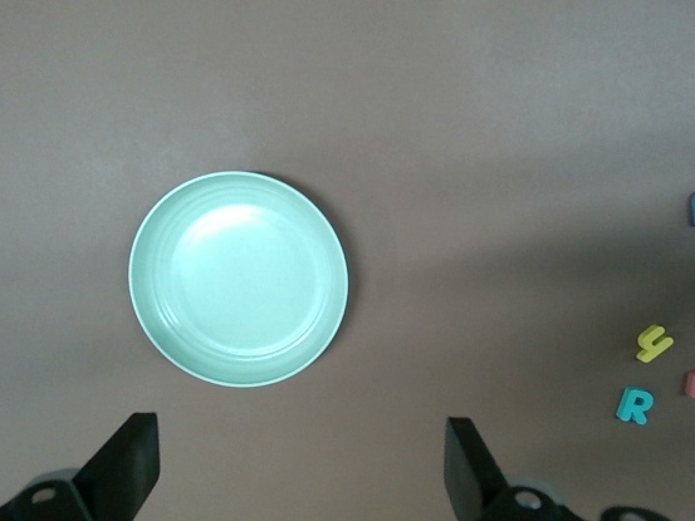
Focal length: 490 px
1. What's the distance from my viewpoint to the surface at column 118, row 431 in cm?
13.4
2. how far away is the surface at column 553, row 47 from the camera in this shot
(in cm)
42.4
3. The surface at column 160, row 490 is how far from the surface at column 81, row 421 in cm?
10.9
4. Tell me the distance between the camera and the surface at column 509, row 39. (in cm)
42.3
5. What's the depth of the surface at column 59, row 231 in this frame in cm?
45.4
